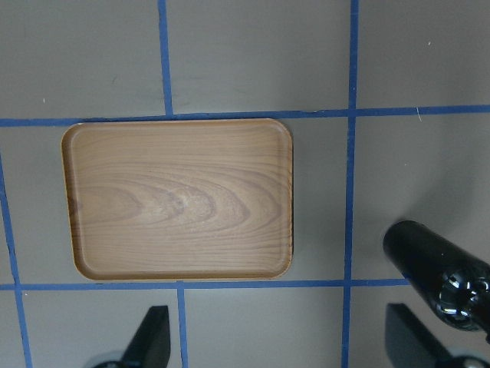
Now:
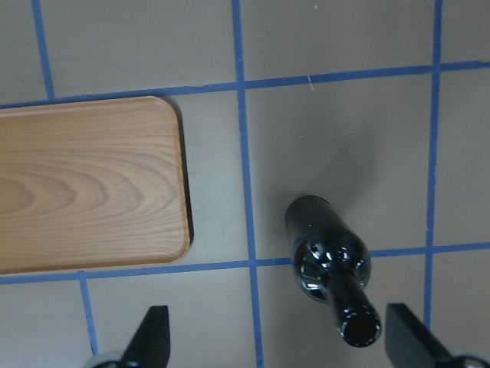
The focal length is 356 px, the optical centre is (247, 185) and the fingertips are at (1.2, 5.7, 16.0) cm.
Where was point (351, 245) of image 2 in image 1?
[488, 274]
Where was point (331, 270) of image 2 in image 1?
[476, 299]
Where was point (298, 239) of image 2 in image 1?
[427, 267]
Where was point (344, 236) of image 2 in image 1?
[478, 265]
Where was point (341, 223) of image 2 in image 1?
[465, 252]
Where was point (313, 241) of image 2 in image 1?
[449, 271]
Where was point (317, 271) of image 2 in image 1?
[460, 299]
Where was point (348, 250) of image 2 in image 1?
[487, 279]
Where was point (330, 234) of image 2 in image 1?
[465, 265]
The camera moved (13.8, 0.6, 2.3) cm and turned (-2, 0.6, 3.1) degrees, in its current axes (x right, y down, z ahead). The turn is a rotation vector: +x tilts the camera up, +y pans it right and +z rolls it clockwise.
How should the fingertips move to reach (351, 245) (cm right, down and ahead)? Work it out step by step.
Same point in image 1: (488, 274)
Lens distortion: small
Corrected for the turn = (488, 274) rotated by (2, -0.6, -3.1) degrees = (485, 248)
Parallax in x = 485 - 351 = 134 px
Pixels from centre = 485 - 247 = 238 px
Depth = (focal length * move right - pixels from centre * move ahead) / parallax = (356 * 13.8 - 238 * 2.3) / 134 = (4912.8 - 547.4) / 134 = 4365.4 / 134 = 32.6 cm
Right of the camera = (x - centre x) * depth / focal length = (351 - 247) * 32.6 / 356 = 9.5 cm
Down from the camera = (y - centre y) * depth / focal length = (245 - 185) * 32.6 / 356 = 5.5 cm
From the fingertips = (right, down, depth) - fingertips = (9.5, 5.5, 32.6) - (1.2, 5.7, 16.0) = (8.3, -0.2, 16.6) cm
Between the fingers? no
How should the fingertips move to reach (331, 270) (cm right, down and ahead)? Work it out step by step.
Same point in image 1: (476, 299)
Lens distortion: small
Corrected for the turn = (476, 299) rotated by (2, -0.6, -3.1) degrees = (474, 273)
Parallax in x = 474 - 331 = 143 px
Pixels from centre = 474 - 247 = 227 px
Depth = (focal length * move right - pixels from centre * move ahead) / parallax = (356 * 13.8 - 227 * 2.3) / 143 = (4912.8 - 522.1) / 143 = 4390.7 / 143 = 30.7 cm
Right of the camera = (x - centre x) * depth / focal length = (331 - 247) * 30.7 / 356 = 7.2 cm
Down from the camera = (y - centre y) * depth / focal length = (270 - 185) * 30.7 / 356 = 7.3 cm
From the fingertips = (right, down, depth) - fingertips = (7.2, 7.3, 30.7) - (1.2, 5.7, 16.0) = (6.0, 1.6, 14.7) cm
Between the fingers? no
